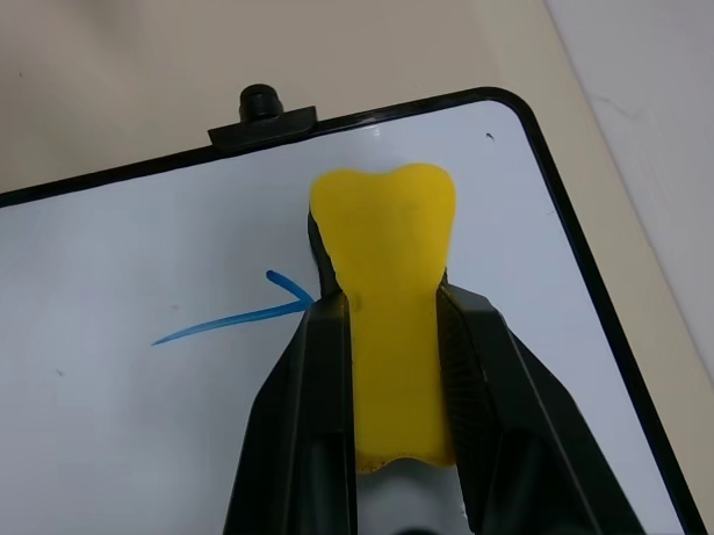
<question>Tell which is farther away: point <553, 452> or point <373, 296>.
A. point <553, 452>
B. point <373, 296></question>
<answer>B</answer>
<question>In this picture, how far from the camera is point <156, 237>?
A. 19.2 centimetres
B. 13.2 centimetres</question>
<answer>B</answer>
<question>I'd like the distance from the camera to point <517, 384>.
A. 6.8 centimetres
B. 4.3 centimetres
C. 2.7 centimetres
D. 1.7 centimetres</question>
<answer>A</answer>
